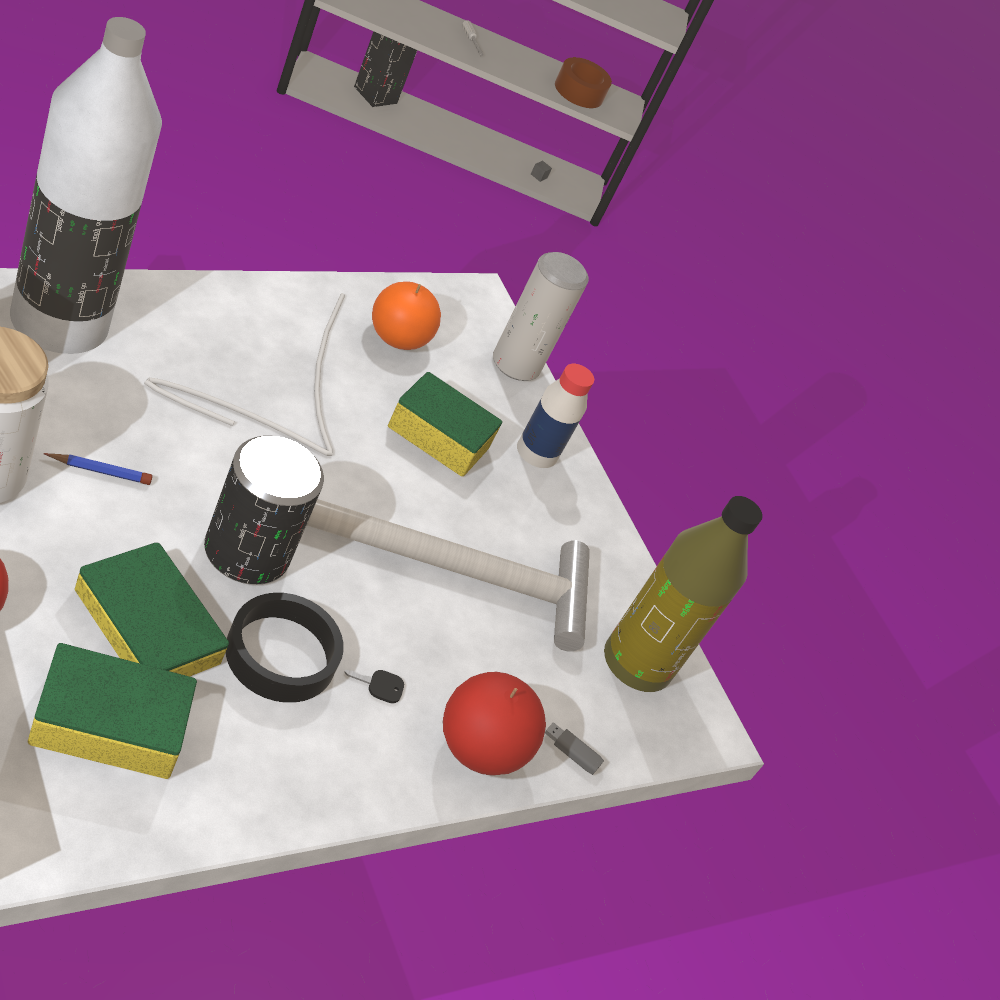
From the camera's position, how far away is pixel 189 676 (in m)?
1.189

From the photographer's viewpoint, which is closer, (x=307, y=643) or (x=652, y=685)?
(x=307, y=643)

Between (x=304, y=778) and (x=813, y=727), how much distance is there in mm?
1681

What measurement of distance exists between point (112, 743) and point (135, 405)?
374mm

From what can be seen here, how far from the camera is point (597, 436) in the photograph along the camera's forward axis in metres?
3.044

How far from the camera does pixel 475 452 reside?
1470 mm

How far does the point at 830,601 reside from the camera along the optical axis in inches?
116.91

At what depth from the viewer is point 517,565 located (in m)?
1.408

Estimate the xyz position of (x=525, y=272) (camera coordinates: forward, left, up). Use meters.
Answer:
(3.312, -0.053, 0.474)

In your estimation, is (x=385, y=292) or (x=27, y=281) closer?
(x=27, y=281)

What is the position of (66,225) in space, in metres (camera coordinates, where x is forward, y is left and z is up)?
(1.314, 0.358, 0.227)

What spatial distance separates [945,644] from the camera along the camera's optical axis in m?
3.007

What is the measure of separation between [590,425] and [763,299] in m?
0.728

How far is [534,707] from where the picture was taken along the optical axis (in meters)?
1.246

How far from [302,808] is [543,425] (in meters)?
0.476

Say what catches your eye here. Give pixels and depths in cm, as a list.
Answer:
- plug (574, 748): 131.3 cm
- bottle (682, 598): 131.3 cm

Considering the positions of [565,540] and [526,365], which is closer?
[565,540]

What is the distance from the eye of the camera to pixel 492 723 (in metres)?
1.225
